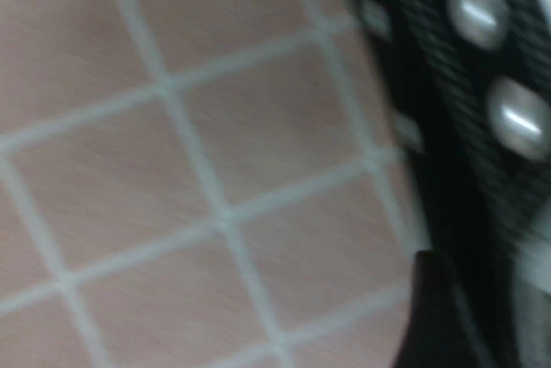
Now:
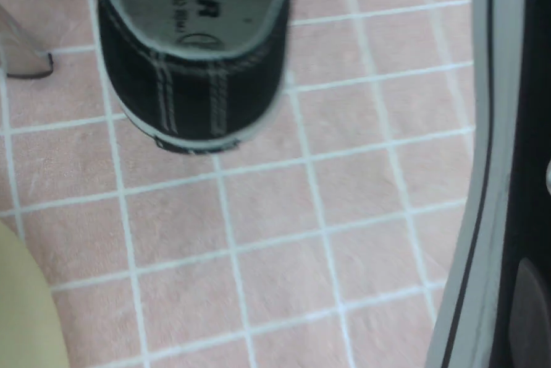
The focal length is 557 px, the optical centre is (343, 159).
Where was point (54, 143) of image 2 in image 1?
out of view
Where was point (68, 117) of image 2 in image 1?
out of view
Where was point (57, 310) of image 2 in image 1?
out of view
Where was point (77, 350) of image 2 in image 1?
out of view
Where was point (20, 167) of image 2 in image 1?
out of view
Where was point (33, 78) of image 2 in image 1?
out of view
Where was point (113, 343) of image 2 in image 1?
out of view
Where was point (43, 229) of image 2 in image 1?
out of view
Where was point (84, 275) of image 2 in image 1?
out of view
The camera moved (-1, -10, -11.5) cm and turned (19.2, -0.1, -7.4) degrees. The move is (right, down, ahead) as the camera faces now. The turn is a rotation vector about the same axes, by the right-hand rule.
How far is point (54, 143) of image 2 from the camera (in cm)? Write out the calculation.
Match in image 1: out of view, so can't triangulate
Depth: about 28.3 cm
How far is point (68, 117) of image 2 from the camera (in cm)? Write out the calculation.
Match in image 1: out of view, so can't triangulate
Depth: about 28.8 cm
